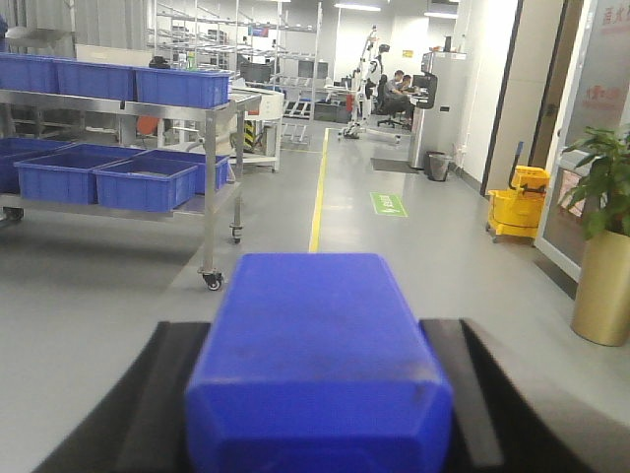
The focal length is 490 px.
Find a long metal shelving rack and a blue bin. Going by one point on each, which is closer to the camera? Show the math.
Long metal shelving rack: pixel (200, 209), depth ≈ 236.2 cm
Blue bin: pixel (318, 376), depth ≈ 8.0 cm
Compare the depths: 8.0 < 236.2
Closer to the camera: blue bin
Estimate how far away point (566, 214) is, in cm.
292.9
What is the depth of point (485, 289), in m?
2.689
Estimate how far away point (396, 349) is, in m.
0.087
